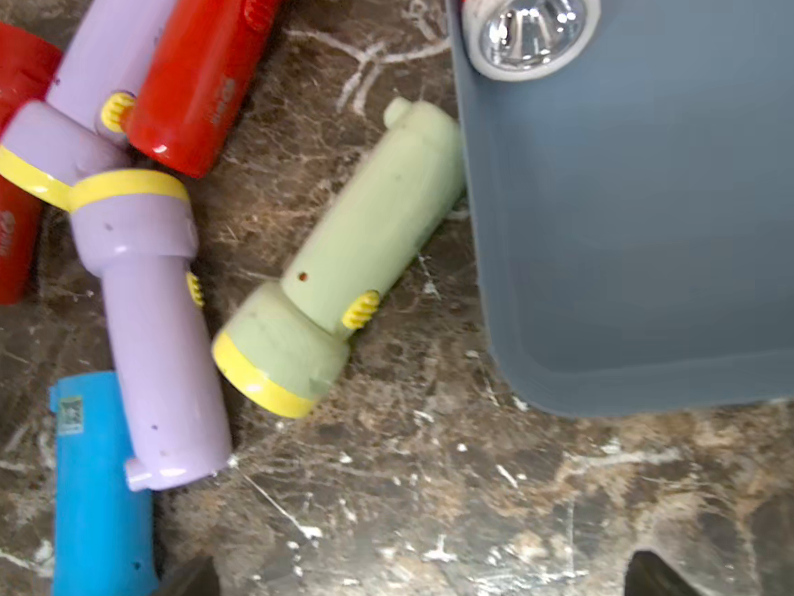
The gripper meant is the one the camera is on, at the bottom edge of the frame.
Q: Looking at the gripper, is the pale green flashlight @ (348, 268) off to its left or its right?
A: left
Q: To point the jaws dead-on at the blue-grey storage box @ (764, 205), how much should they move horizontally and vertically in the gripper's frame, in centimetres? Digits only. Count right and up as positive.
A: (+12.7, +4.4)
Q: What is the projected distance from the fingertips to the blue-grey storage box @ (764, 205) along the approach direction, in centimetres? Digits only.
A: 11.1
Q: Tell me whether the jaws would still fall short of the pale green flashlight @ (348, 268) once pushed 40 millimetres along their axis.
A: yes
